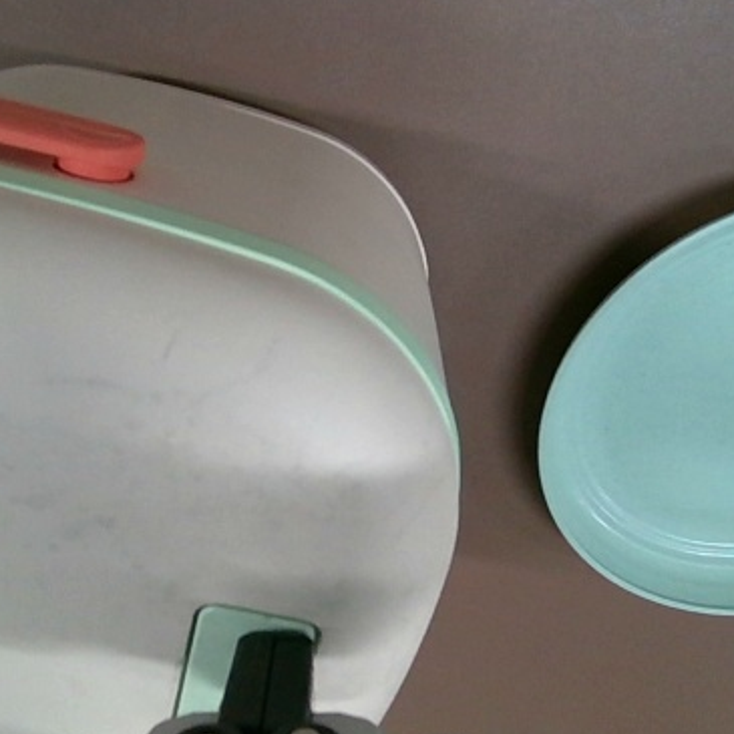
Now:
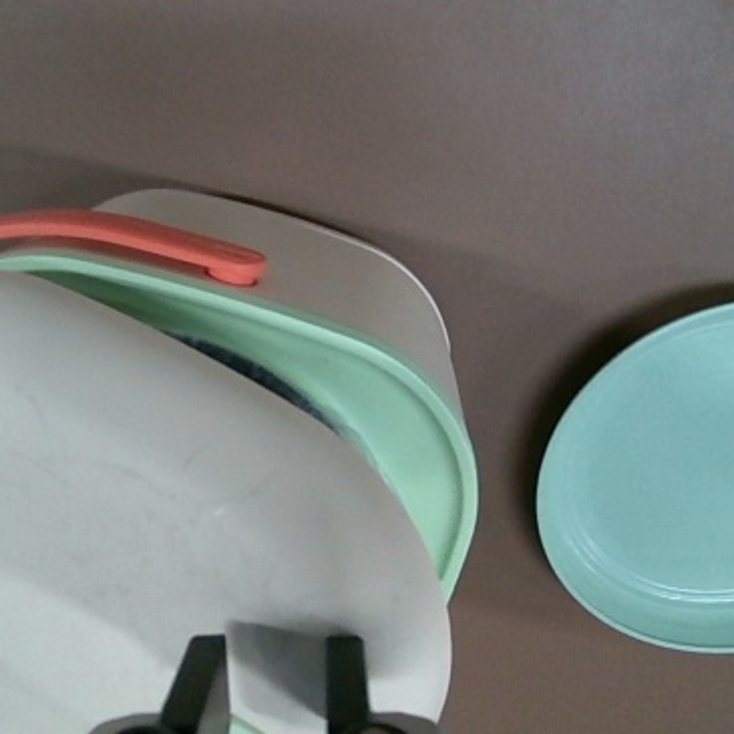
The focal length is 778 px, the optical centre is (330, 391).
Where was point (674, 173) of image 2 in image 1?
[719, 24]
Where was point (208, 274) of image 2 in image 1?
[57, 166]
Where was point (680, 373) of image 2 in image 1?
[717, 287]
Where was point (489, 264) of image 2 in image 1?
[478, 154]
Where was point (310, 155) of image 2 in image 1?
[243, 15]
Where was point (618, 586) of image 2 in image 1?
[633, 540]
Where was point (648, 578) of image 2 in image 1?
[669, 530]
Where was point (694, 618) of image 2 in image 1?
[721, 574]
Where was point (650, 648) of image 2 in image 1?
[668, 605]
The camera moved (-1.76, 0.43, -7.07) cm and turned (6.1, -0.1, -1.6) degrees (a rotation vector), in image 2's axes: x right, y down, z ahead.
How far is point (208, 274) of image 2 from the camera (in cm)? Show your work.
Same point in image 1: (57, 166)
Lens distortion: small
Corrected for the turn = (57, 166) rotated by (-6.1, 0.1, 1.6) degrees = (70, 246)
Disparity in x = 70 - 208 = -138 px
Pixels from centre = 70 - 330 = -260 px
Depth = (focal length * move right - pixels from centre * move ahead) / disparity = (778 * (-1.76) - (-260) * (-7.07)) / (-138) = (-1369.28 - 1838.2) / (-138) = -3207.48 / (-138) = 23.2 cm
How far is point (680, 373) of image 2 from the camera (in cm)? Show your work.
Same point in image 1: (717, 287)
Lens distortion: small
Corrected for the turn = (717, 287) rotated by (-6.1, 0.1, 1.6) degrees = (717, 381)
Disparity in x = 717 - 680 = 37 px
Pixels from centre = 717 - 330 = 387 px
Depth = (focal length * move right - pixels from centre * move ahead) / disparity = (778 * (-1.76) - 387 * (-7.07)) / 37 = (-1369.28 - (-2736.09)) / 37 = 1366.81 / 37 = 36.9 cm
